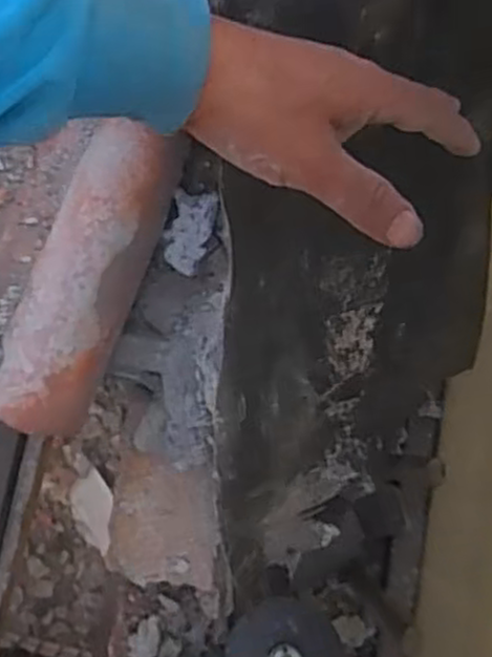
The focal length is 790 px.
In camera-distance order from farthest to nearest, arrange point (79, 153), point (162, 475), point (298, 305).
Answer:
point (162, 475) > point (79, 153) > point (298, 305)

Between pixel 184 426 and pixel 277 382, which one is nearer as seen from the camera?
pixel 277 382

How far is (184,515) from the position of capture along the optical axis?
2.063 ft

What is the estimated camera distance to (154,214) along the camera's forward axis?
1.699ft

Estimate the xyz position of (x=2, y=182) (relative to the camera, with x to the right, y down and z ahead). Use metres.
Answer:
(-0.165, -0.099, 0.522)

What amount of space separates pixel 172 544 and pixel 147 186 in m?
0.296

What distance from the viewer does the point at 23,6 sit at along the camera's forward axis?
260 millimetres

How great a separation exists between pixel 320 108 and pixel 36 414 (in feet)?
1.025

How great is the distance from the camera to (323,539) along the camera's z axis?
2.196 feet

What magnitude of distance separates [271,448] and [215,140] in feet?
0.903

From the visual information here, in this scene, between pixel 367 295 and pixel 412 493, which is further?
pixel 412 493

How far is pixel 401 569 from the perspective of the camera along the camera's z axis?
85.9cm

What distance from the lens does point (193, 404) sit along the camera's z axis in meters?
0.548

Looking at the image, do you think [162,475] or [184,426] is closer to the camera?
[184,426]

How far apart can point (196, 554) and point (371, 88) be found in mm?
429

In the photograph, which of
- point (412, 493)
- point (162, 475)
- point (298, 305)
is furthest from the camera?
point (412, 493)

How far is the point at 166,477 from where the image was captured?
614mm

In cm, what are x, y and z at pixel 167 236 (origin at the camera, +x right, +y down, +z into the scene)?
(-5.3, -6.2, 52.8)

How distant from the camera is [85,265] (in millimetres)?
504

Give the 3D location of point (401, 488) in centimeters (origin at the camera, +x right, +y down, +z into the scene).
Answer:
(16.0, 16.4, 84.6)

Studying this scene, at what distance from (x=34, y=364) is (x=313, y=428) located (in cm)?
19.4

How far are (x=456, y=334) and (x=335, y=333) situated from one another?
103 millimetres

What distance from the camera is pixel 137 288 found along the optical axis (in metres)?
0.550
